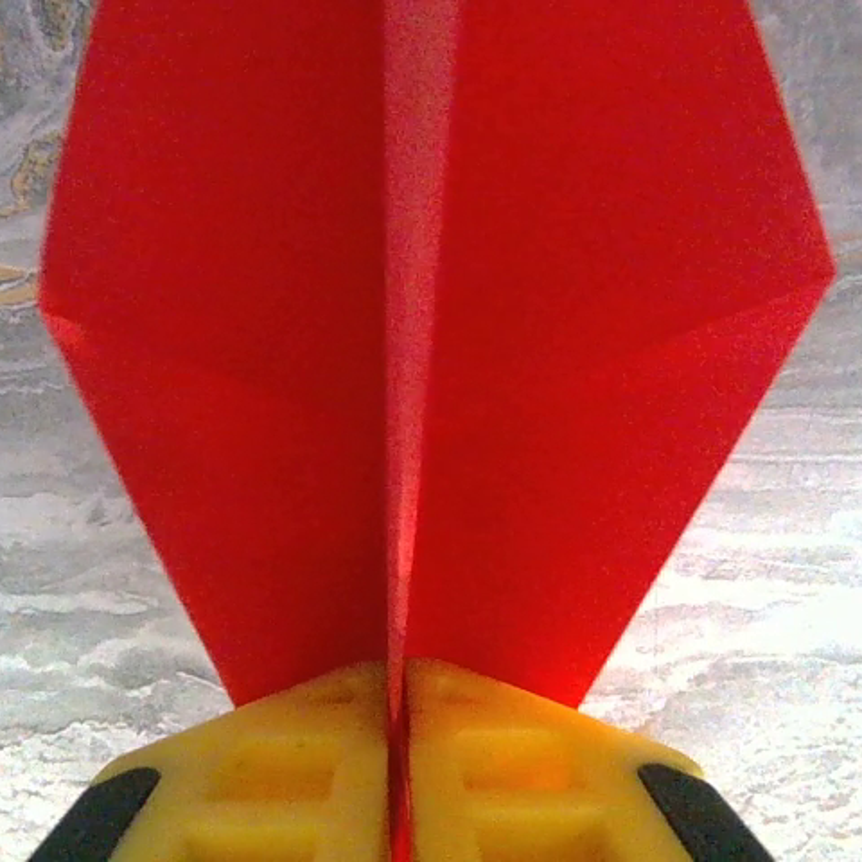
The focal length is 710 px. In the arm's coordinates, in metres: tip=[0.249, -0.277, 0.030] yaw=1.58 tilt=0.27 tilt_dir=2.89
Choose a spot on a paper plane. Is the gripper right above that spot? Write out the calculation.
Paper plane: at (433, 343)
Where the gripper would land: (388, 642)
Offset right in the picture ≈ 0.003 m
Offset up in the picture ≈ 0.046 m
Picture right, in the arm's axes = (cos(yaw), sin(yaw)) = (cos(1.58), sin(1.58)) = (-0.009, 1.000)
Picture up, in the arm's axes = (-sin(yaw), cos(yaw)) = (-1.000, -0.009)
Move = offset right · picture right + offset up · picture up = 0.003 · (-0.009, 1.000) + 0.046 · (-1.000, -0.009) = (-0.046, 0.003) m
Target = tip + move = (0.249, -0.277) + (-0.046, 0.003) = (0.203, -0.274) m
Length of the move = √((-0.046)² + 0.003²) = 0.046 m
Lined up (within 0.02 m)? 0.046 ≥ 0.02, so no
